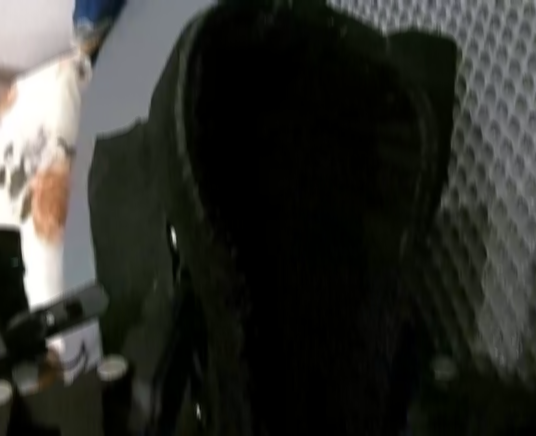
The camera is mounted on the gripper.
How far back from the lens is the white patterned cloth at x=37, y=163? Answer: 72.7 centimetres
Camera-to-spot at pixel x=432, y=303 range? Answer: 10.4 centimetres
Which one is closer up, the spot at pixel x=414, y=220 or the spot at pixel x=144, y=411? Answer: the spot at pixel x=144, y=411
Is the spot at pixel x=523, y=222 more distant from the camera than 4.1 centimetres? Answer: yes
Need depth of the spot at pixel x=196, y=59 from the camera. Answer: 8.5 centimetres
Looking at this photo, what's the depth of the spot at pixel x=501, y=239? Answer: 9.0 centimetres
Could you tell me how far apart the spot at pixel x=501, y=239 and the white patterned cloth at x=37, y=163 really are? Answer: 84.3 centimetres
